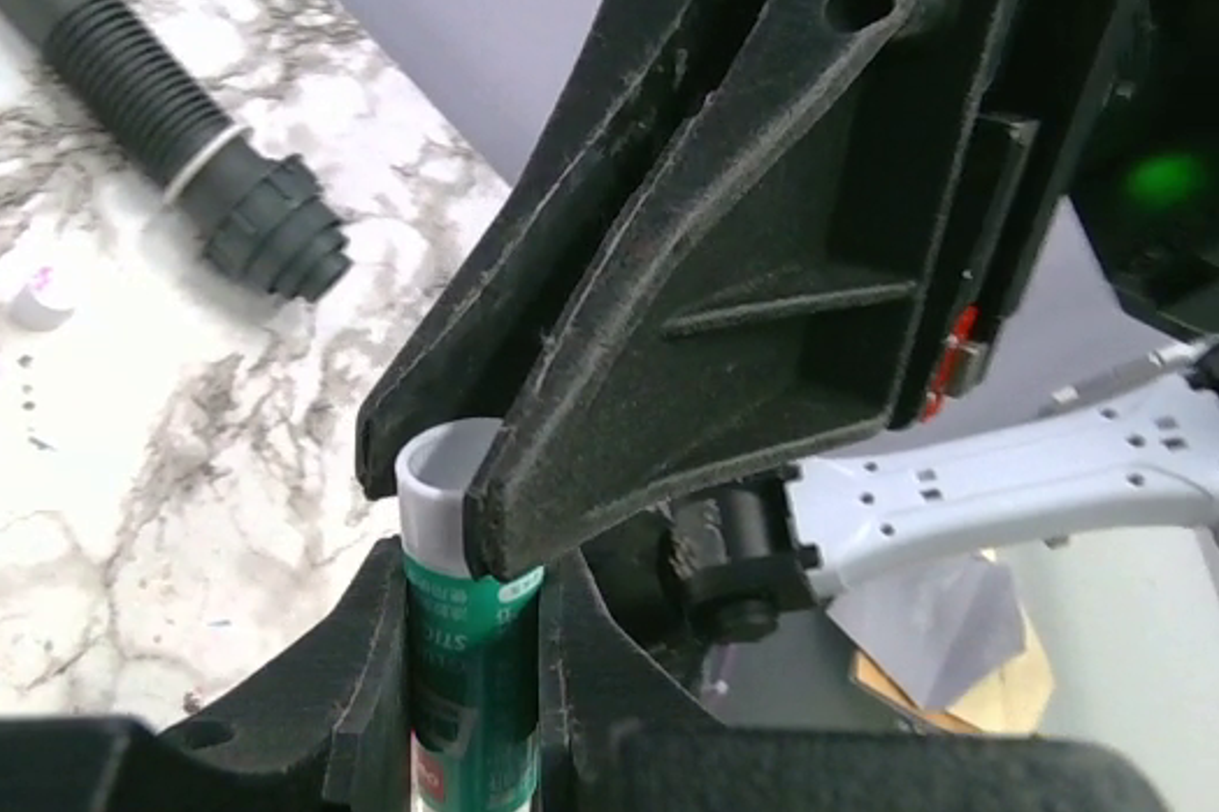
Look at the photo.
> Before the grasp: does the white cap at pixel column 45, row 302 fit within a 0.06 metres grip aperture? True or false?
True.
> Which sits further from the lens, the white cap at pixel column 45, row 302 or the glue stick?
The white cap.
